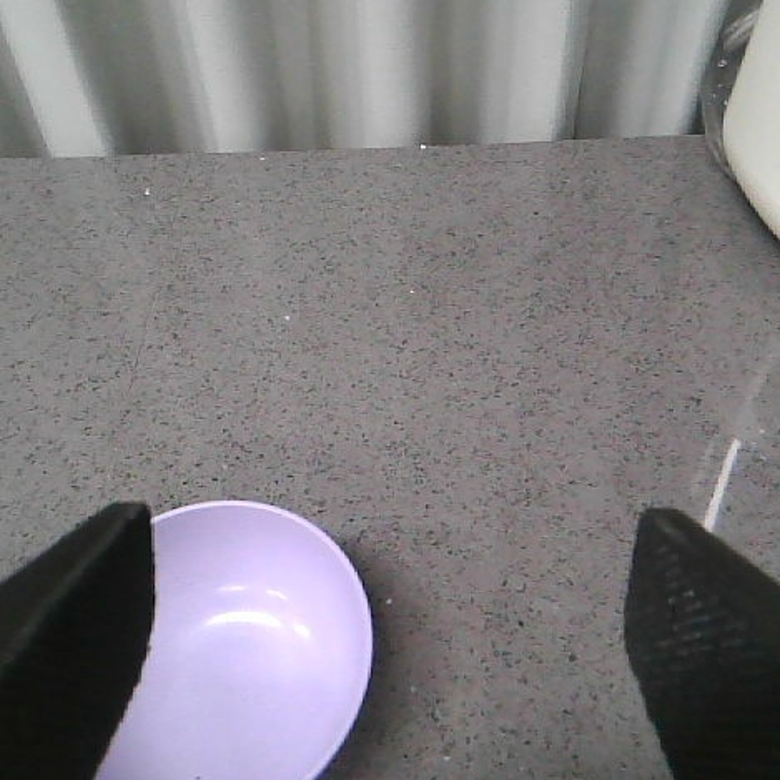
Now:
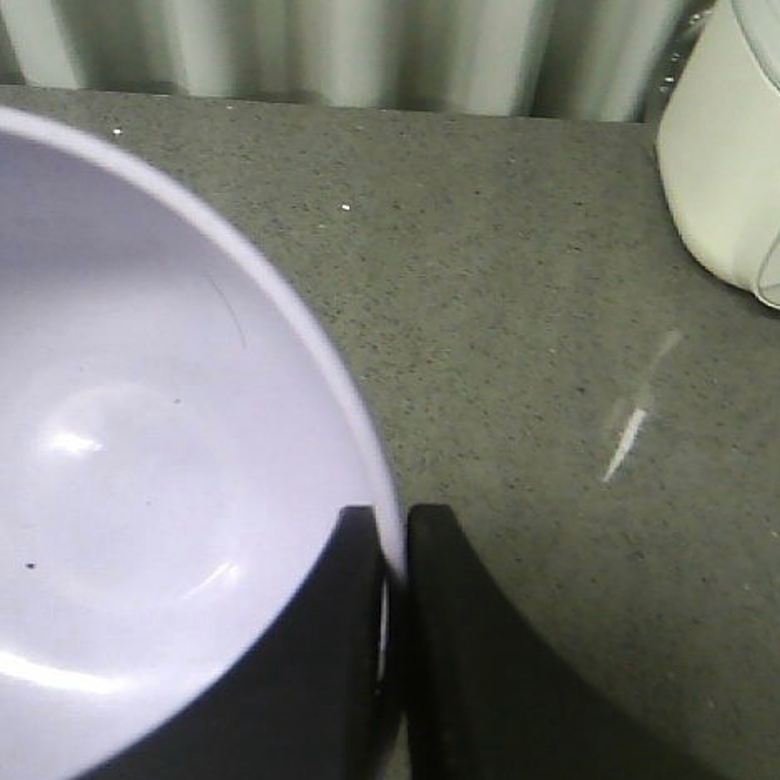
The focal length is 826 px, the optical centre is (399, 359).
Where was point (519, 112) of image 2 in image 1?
[563, 136]
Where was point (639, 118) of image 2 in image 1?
[692, 131]
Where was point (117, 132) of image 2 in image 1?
[148, 192]
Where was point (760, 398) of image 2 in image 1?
out of view
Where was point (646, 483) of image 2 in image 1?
out of view
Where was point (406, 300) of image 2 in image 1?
[478, 324]
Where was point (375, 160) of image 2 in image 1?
[421, 193]
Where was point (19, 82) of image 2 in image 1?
[43, 153]
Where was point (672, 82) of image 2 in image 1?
[731, 81]
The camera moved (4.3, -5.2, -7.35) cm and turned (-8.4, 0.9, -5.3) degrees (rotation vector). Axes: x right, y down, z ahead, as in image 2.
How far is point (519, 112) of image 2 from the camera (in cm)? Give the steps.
In image 1: (563, 136)
Lens distortion: small
Corrected for the turn = (563, 136) rotated by (8.4, -0.9, 5.3) degrees = (584, 18)
Parallax in y = 18 - 112 = -94 px
Pixels from centre = 18 - 359 = -341 px
Depth = (focal length * move down - pixels from centre * move ahead) / parallax = (826 * (-5.2) - (-341) * (-7.35)) / (-94) = (-4295.2 - 2506.35) / (-94) = -6801.55 / (-94) = 72.4 cm
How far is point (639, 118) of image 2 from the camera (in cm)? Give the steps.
In image 1: (692, 131)
Lens distortion: small
Corrected for the turn = (692, 131) rotated by (8.4, -0.9, 5.3) degrees = (718, 26)
Parallax in y = 26 - 118 = -92 px
Pixels from centre = 26 - 359 = -333 px
Depth = (focal length * move down - pixels from centre * move ahead) / parallax = (826 * (-5.2) - (-333) * (-7.35)) / (-92) = (-4295.2 - 2447.55) / (-92) = -6742.75 / (-92) = 73.3 cm
